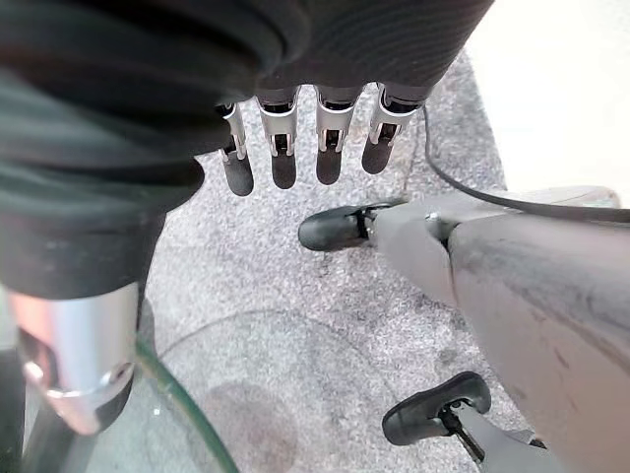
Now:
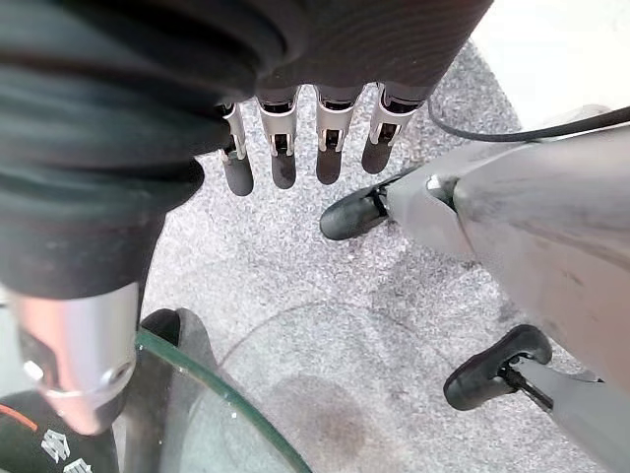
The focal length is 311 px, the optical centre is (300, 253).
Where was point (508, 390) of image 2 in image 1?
[444, 433]
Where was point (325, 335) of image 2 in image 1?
[279, 346]
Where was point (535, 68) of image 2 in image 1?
[528, 135]
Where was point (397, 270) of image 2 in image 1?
[364, 294]
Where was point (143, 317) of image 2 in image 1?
hidden
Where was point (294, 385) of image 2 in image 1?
[235, 392]
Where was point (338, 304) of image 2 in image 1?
[299, 316]
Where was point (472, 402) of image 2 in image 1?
[408, 439]
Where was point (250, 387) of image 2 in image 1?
[187, 386]
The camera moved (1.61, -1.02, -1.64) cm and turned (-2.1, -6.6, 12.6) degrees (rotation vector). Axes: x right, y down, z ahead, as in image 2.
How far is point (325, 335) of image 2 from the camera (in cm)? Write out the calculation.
In image 1: (279, 346)
Lens distortion: small
Corrected for the turn = (279, 346) rotated by (2.1, 6.6, -12.6) degrees = (334, 332)
Shift in x = 334 - 325 = 9 px, too small to triangulate
Depth: about 60.8 cm
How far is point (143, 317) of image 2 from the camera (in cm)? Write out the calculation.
In image 1: hidden, so can't triangulate
Depth: about 66.3 cm
